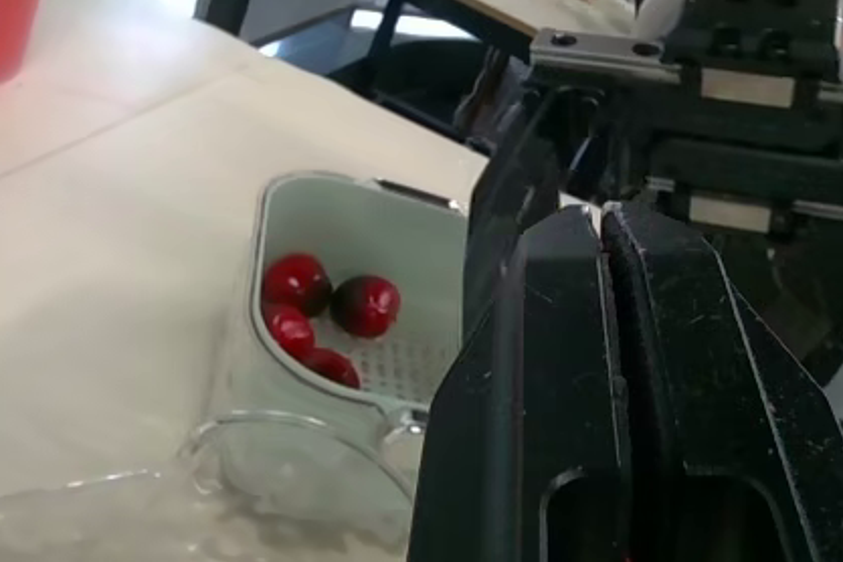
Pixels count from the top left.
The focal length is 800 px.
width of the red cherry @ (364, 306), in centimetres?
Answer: 3.1
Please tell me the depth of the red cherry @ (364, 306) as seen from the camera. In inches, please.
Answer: 14.5
